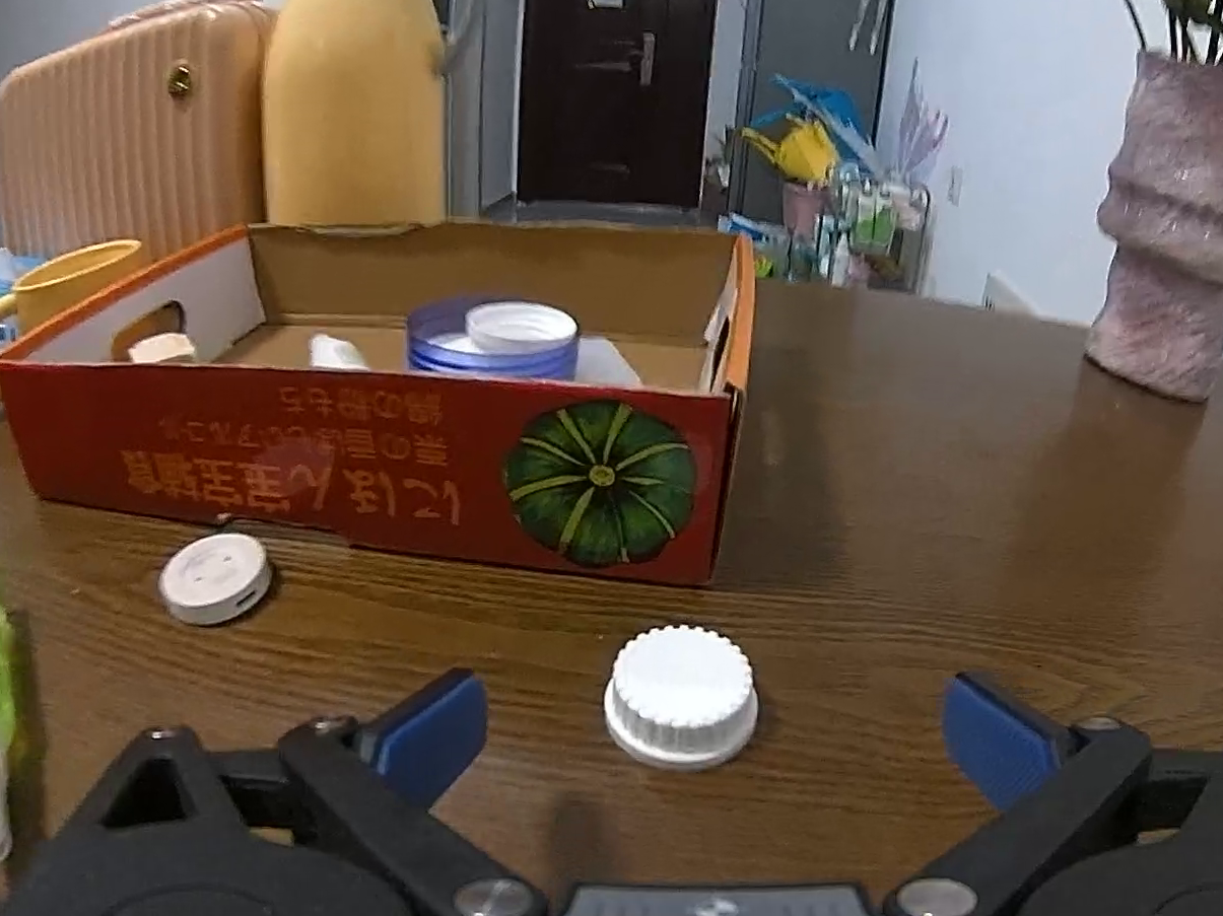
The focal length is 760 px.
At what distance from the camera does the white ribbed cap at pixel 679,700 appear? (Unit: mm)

186

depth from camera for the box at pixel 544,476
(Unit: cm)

22.6

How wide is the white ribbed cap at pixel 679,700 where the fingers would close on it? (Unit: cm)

3.9

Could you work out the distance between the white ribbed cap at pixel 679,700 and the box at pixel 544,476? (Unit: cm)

8.2

